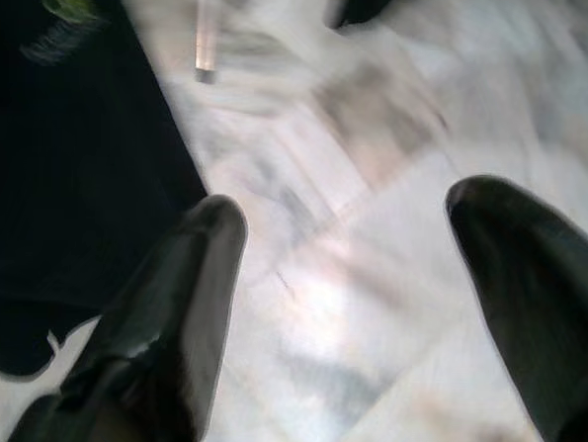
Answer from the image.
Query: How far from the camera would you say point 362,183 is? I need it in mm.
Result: From the lens, point 362,183 is about 959 mm away.
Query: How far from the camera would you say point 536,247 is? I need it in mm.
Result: From the lens, point 536,247 is about 69 mm away.
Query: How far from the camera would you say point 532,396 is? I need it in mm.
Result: From the lens, point 532,396 is about 73 mm away.
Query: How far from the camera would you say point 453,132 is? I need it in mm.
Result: From the lens, point 453,132 is about 1063 mm away.
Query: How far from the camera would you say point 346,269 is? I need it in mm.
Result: From the lens, point 346,269 is about 864 mm away.
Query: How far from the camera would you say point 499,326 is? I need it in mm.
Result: From the lens, point 499,326 is about 81 mm away.
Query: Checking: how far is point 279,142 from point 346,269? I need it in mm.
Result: The distance of point 279,142 from point 346,269 is about 351 mm.
